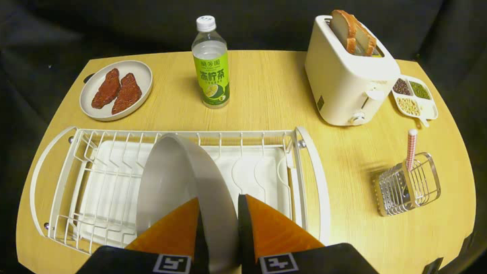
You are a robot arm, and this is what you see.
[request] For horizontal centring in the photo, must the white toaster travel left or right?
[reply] left
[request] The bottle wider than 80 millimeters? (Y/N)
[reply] N
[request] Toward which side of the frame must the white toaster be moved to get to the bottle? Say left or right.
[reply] left
